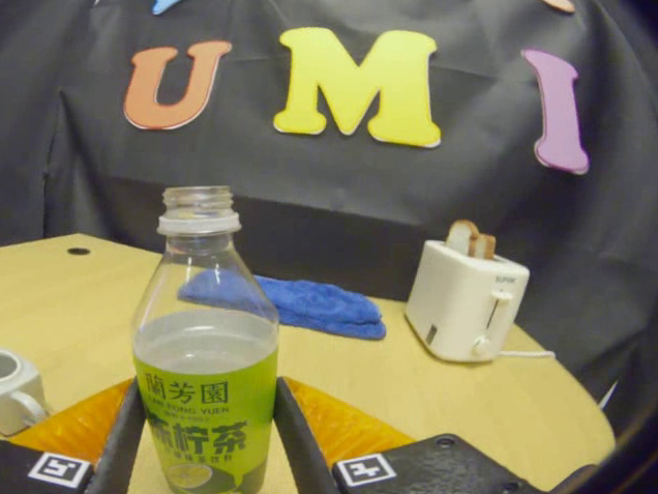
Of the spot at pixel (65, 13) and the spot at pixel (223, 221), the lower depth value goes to the spot at pixel (223, 221).
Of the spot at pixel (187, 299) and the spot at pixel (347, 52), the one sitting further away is the spot at pixel (347, 52).
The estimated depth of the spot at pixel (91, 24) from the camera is 78.4 cm.
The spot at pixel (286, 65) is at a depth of 67.6 cm.
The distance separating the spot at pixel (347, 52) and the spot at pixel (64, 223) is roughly 106.0 cm.
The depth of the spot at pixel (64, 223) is 85.2 cm.
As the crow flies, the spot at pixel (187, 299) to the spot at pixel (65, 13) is 155.0 cm.
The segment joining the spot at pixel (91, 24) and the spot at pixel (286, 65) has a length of 96.5 cm.
